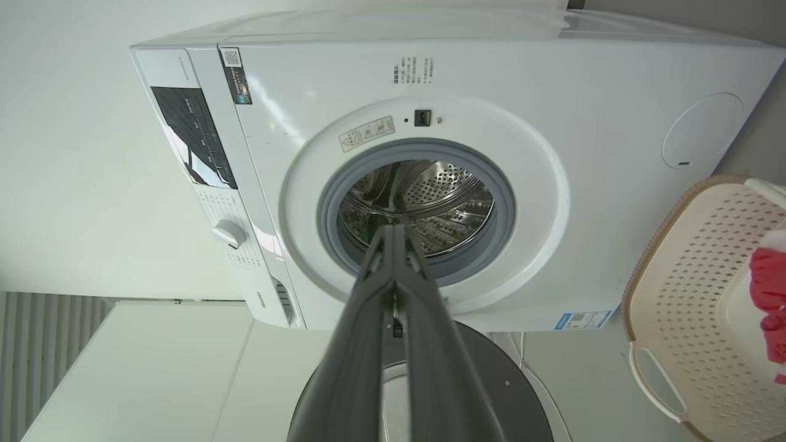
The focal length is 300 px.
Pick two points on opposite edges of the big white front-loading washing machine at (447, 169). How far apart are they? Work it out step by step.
Physical span ≈ 82.2 cm
Edges: (183, 169), (713, 169)
Apparent span = 713 - 183 = 530 px
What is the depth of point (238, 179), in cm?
46.8
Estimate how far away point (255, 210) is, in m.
0.51
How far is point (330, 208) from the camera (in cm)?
51.1
